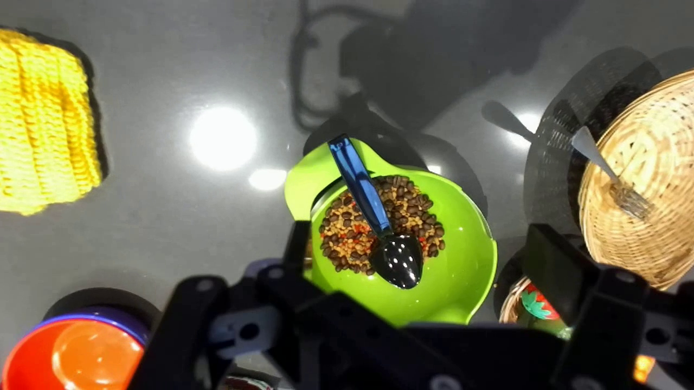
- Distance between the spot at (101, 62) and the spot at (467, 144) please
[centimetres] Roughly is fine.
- 37 centimetres
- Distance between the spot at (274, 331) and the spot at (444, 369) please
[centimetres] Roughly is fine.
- 6 centimetres
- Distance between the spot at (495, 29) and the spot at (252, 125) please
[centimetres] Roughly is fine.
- 26 centimetres
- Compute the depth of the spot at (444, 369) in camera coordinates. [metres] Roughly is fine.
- 0.07 metres
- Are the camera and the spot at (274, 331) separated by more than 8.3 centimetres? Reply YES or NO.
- YES
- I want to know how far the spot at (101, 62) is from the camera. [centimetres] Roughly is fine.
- 36 centimetres
